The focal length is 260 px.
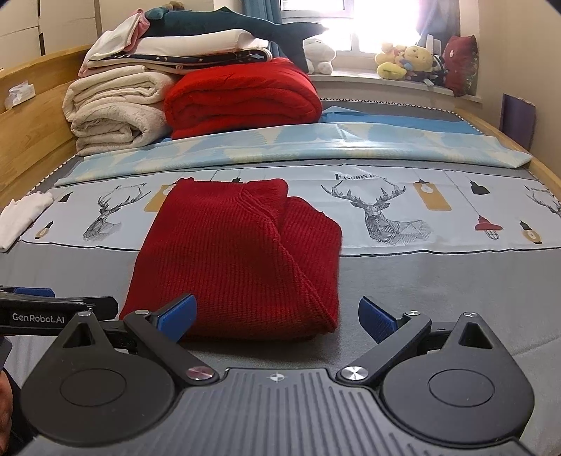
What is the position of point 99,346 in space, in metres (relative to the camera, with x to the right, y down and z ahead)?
(-0.053, 0.033, 0.059)

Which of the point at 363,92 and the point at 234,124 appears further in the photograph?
the point at 363,92

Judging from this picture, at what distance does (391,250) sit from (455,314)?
0.469 feet

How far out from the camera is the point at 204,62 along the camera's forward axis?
31.45 inches

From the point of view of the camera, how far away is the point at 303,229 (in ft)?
1.14

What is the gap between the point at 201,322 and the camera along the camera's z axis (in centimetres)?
24.7

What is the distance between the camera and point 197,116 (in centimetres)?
84.7

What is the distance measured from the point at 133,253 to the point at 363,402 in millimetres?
467

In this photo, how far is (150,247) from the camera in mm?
324

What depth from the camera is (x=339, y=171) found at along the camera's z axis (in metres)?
0.59

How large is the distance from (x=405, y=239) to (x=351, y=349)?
8.54 inches

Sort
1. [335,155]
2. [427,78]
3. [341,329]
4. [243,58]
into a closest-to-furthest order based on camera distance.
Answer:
[341,329], [335,155], [243,58], [427,78]

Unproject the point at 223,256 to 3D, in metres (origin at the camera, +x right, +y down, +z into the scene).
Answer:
(-0.062, 0.024, 0.290)

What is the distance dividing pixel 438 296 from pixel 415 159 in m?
0.47

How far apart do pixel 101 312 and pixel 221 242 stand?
0.545 feet

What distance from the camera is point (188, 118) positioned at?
2.793 feet

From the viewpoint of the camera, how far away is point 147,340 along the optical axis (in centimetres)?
7.0

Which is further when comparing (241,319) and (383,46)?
(383,46)

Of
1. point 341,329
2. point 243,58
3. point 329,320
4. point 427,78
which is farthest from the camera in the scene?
point 427,78

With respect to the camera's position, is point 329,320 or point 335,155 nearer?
point 329,320

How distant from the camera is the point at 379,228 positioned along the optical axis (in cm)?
42.4

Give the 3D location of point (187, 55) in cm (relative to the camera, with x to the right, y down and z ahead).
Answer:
(-34.4, -68.3, 78.0)

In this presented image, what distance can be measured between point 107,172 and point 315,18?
74.51 inches
